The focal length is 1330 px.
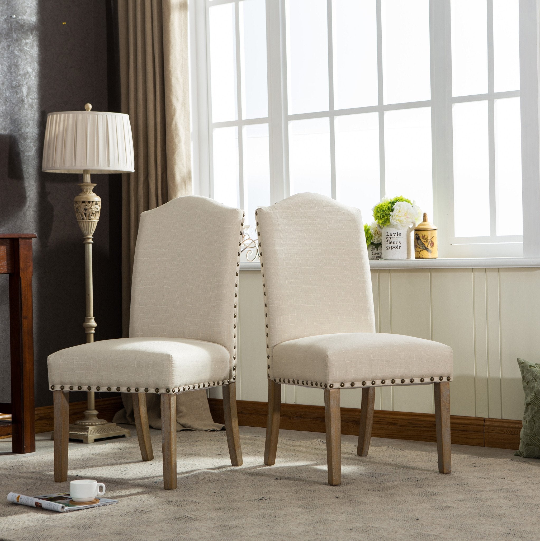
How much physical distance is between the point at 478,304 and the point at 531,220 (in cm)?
42

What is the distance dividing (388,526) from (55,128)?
2907 millimetres

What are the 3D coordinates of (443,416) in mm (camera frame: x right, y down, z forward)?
(575, 484, 4414)

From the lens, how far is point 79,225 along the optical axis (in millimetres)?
6109

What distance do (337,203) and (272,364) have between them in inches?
28.9

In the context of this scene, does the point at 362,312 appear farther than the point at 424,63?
No

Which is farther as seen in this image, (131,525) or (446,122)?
(446,122)

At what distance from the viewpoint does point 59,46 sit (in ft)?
21.4

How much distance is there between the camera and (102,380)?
168 inches

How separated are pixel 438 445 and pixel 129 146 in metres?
2.26

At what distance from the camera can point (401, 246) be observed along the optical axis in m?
5.72

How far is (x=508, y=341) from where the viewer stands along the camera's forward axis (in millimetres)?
5258

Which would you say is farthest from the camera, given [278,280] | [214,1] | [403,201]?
[214,1]

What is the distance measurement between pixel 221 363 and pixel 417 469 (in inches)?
30.7

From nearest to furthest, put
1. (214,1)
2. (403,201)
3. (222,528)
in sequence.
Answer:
(222,528) < (403,201) < (214,1)

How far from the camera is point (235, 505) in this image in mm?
3856

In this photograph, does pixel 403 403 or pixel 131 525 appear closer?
pixel 131 525

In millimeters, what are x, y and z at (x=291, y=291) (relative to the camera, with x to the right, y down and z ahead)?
(76, 76, 4778)

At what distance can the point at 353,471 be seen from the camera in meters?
4.57

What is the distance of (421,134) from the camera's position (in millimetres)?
5824

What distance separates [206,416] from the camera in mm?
6294

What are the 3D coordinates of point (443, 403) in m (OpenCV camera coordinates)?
(0.58, 0.44, 4.42)

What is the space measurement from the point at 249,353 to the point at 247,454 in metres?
1.29
